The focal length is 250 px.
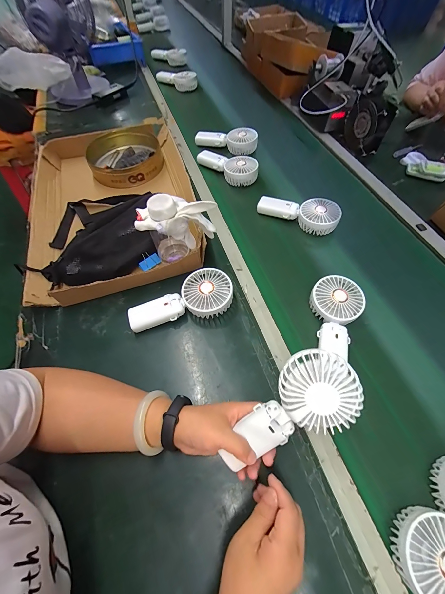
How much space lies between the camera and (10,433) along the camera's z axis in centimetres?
25.9

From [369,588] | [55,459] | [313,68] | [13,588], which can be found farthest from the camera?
[313,68]

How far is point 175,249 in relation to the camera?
0.501 meters

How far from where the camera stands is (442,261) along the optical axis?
1.658 ft

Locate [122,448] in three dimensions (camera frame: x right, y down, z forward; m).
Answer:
(-0.130, 0.195, 0.325)

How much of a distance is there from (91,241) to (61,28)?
0.685m

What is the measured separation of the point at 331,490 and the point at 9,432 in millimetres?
379

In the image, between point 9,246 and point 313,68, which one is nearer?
point 313,68

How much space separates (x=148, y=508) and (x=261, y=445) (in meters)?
0.170

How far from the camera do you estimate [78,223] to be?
0.561 m

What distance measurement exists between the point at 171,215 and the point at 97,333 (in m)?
0.240

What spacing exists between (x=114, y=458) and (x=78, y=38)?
1122 mm

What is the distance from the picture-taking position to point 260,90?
1.050 meters

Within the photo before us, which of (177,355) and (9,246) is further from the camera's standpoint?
(9,246)

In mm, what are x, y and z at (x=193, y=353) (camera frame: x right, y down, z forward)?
(-48, 95, 419)

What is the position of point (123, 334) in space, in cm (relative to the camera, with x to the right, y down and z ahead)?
(-17.2, 6.5, 43.5)

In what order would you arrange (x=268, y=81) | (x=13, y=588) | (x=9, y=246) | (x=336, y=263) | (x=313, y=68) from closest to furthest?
(x=13, y=588), (x=336, y=263), (x=313, y=68), (x=268, y=81), (x=9, y=246)

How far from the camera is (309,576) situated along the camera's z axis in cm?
28.3

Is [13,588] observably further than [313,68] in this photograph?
No

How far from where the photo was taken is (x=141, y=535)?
0.988 feet

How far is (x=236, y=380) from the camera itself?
39.7cm

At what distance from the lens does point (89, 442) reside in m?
0.320

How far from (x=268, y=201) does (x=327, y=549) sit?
0.604 meters
